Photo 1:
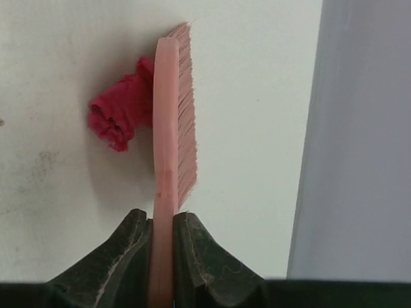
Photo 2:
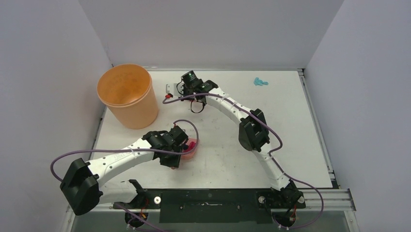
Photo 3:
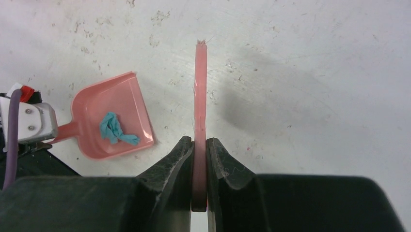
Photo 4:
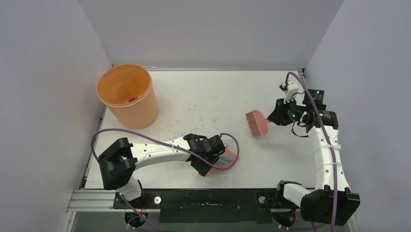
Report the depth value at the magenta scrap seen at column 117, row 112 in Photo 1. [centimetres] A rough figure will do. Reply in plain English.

Around 22 cm.

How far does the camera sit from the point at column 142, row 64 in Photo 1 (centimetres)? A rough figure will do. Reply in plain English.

22 cm.

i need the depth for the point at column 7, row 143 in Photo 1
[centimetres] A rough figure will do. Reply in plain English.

Roughly 19 cm from the viewpoint.

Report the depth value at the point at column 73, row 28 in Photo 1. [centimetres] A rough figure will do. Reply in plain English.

20 cm or so.

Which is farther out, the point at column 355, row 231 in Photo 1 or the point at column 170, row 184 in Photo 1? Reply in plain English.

My answer is the point at column 355, row 231 in Photo 1.

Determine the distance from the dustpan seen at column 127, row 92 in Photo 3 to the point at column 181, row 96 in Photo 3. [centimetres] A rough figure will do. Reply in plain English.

approx 11 cm

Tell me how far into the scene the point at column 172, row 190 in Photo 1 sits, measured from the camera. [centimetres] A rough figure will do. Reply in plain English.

Maybe 14 cm.

